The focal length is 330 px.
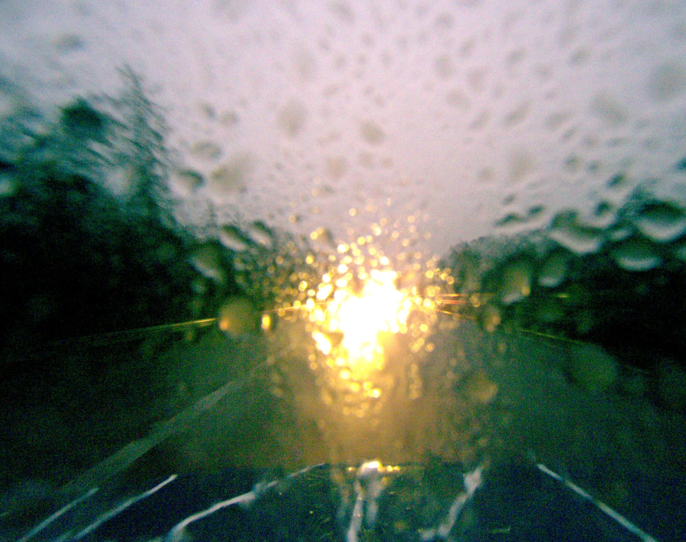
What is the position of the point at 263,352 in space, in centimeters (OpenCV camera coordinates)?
(-239, 251, 1011)

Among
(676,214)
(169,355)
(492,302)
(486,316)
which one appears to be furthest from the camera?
(676,214)

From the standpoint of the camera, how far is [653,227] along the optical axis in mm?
38943

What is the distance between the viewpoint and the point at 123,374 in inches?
317

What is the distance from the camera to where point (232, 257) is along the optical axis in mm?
27816

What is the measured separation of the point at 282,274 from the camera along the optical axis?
41940 mm

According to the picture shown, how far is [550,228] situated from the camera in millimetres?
64768

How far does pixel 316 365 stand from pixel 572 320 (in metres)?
8.45

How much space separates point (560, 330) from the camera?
390 inches

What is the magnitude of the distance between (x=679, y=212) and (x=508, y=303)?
167 ft

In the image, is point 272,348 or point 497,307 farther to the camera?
point 497,307

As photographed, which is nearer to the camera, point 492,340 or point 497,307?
point 492,340

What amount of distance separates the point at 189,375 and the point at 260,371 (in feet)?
4.96

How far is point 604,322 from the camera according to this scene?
8.71m

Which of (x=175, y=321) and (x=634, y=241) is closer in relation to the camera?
(x=175, y=321)

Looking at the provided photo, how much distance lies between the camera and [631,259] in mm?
47778

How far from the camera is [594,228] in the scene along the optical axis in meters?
57.7

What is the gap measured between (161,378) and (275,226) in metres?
76.7

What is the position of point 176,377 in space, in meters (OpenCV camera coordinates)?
(-3.64, 2.36, 7.45)

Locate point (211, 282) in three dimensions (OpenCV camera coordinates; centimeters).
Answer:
(-938, 95, 2474)

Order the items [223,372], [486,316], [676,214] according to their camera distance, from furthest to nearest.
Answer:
[676,214] → [486,316] → [223,372]

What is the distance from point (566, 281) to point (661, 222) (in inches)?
643

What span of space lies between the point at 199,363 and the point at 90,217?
22.8 meters
